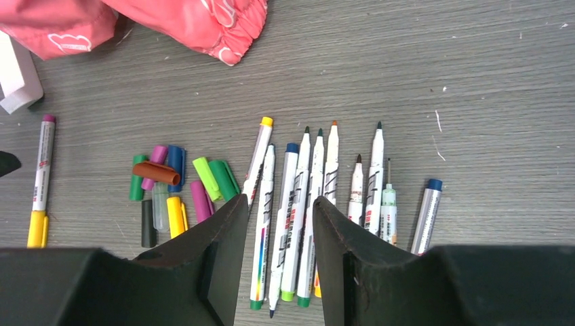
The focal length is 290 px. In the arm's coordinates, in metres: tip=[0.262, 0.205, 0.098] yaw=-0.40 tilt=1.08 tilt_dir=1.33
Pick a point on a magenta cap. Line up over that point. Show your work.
Magenta cap: pixel (161, 149)
Spot straight below the gripper: (310, 208)
Offset right in the picture ≈ -0.131 m
Offset up in the picture ≈ 0.052 m
Picture right, in the arm's axes = (cos(yaw), sin(yaw)) = (cos(-0.40), sin(-0.40)) = (0.921, -0.389)
Picture up, in the arm's axes = (-sin(yaw), cos(yaw)) = (0.389, 0.921)
Move = offset right × picture right + offset up × picture up = -0.131 × (0.921, -0.389) + 0.052 × (0.389, 0.921) = (-0.100, 0.099) m
Goal = tip + move = (0.262, 0.205) + (-0.100, 0.099) = (0.162, 0.304) m
Distance to move = √((-0.100)² + 0.099²) = 0.141 m
Lined up already (within 0.02 m)? 0.141 ≥ 0.02, so no
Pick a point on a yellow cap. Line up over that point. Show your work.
Yellow cap: pixel (266, 121)
Spot straight below the gripper: (310, 208)
Offset right in the picture ≈ -0.033 m
Offset up in the picture ≈ 0.070 m
Picture right, in the arm's axes = (cos(yaw), sin(yaw)) = (cos(-0.40), sin(-0.40)) = (0.921, -0.389)
Picture up, in the arm's axes = (-sin(yaw), cos(yaw)) = (0.389, 0.921)
Move = offset right × picture right + offset up × picture up = -0.033 × (0.921, -0.389) + 0.070 × (0.389, 0.921) = (-0.003, 0.077) m
Goal = tip + move = (0.262, 0.205) + (-0.003, 0.077) = (0.259, 0.282) m
Distance to move = √((-0.003)² + 0.077²) = 0.077 m
Lined up already (within 0.02 m)? 0.077 ≥ 0.02, so no
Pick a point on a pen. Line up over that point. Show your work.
Pen: pixel (38, 217)
Spot straight below the gripper: (310, 208)
Offset right in the picture ≈ -0.271 m
Offset up in the picture ≈ -0.007 m
Picture right, in the arm's axes = (cos(yaw), sin(yaw)) = (cos(-0.40), sin(-0.40)) = (0.921, -0.389)
Picture up, in the arm's axes = (-sin(yaw), cos(yaw)) = (0.389, 0.921)
Move = offset right × picture right + offset up × picture up = -0.271 × (0.921, -0.389) + (-0.007) × (0.389, 0.921) = (-0.252, 0.099) m
Goal = tip + move = (0.262, 0.205) + (-0.252, 0.099) = (0.010, 0.304) m
Distance to move = √((-0.252)² + 0.099²) = 0.271 m
Lined up already (within 0.02 m)? 0.271 ≥ 0.02, so no
